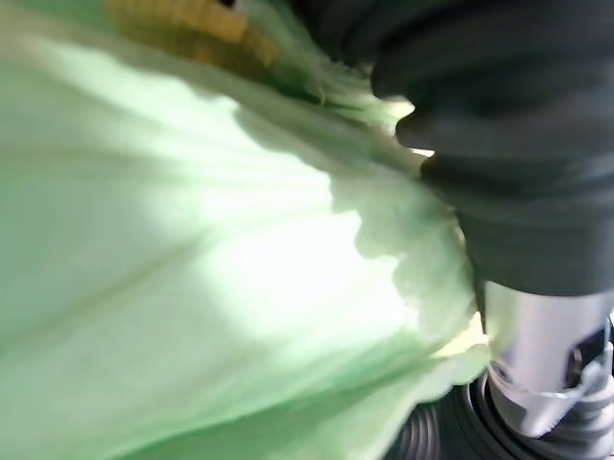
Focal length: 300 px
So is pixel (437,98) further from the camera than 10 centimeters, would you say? No
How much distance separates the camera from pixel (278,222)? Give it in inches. Around 2.7 inches
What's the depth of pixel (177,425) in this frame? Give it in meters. Around 0.063 meters
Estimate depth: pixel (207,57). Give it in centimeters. Around 6.5 centimeters
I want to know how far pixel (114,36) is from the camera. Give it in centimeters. Around 5.8 centimeters
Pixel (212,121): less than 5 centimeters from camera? No
